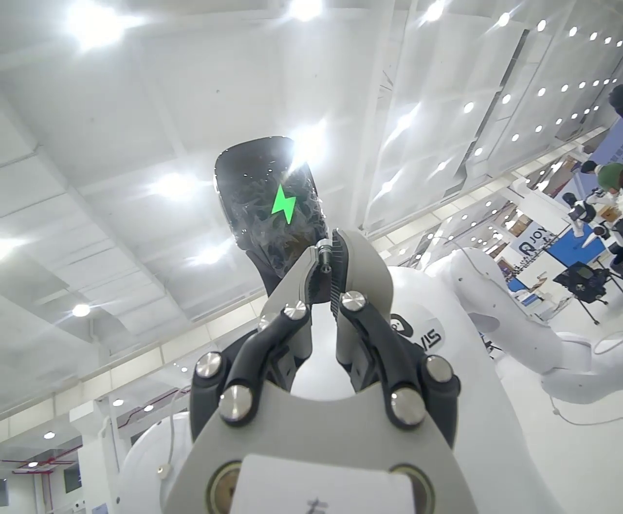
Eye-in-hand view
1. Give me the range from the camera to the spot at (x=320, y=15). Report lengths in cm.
235.4 cm
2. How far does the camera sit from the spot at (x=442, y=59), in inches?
124.6 in
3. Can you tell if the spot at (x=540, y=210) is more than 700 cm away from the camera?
nope
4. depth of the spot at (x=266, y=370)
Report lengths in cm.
7.1 cm
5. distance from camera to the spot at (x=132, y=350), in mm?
3737 mm
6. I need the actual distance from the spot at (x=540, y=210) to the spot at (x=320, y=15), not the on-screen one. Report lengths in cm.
497.0 cm
